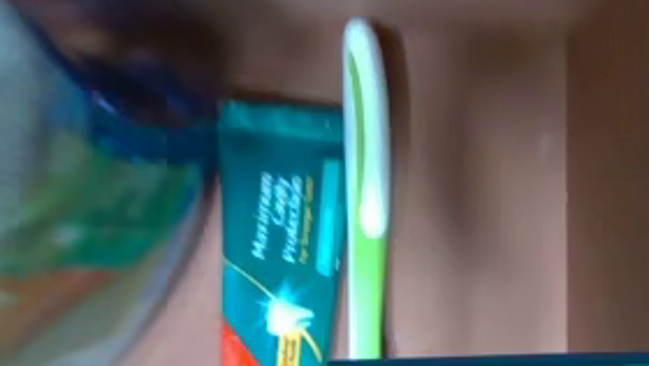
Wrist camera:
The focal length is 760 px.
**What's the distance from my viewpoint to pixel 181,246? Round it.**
18 cm.

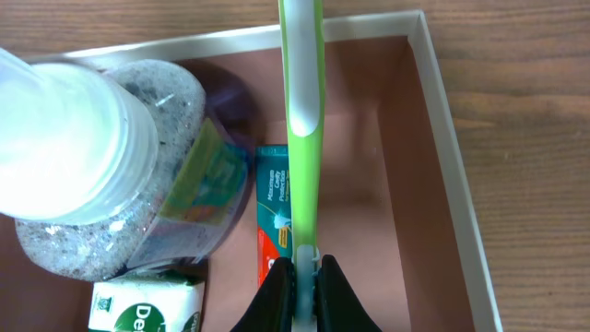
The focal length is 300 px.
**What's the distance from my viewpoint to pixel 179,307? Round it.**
15 cm.

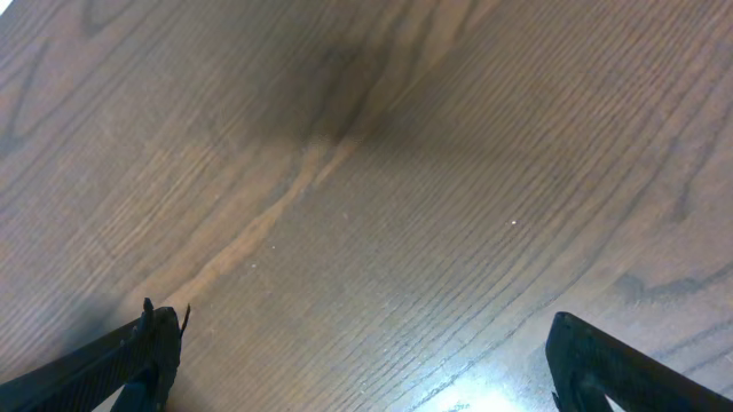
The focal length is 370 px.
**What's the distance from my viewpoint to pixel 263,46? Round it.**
29 cm.

